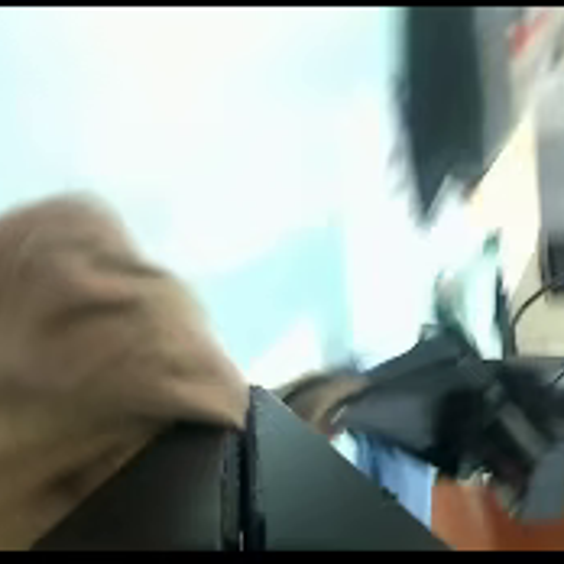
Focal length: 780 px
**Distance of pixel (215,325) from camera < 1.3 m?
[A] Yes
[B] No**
[A]

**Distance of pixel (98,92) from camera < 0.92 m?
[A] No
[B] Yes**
[B]

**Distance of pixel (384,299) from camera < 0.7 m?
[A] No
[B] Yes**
[A]

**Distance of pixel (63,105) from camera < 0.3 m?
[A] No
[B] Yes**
[A]

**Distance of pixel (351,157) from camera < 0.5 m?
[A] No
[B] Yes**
[A]

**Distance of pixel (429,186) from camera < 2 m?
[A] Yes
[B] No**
[A]

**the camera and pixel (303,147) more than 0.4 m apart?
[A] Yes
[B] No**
[A]

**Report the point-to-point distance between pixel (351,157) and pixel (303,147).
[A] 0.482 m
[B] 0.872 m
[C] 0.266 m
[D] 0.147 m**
[D]

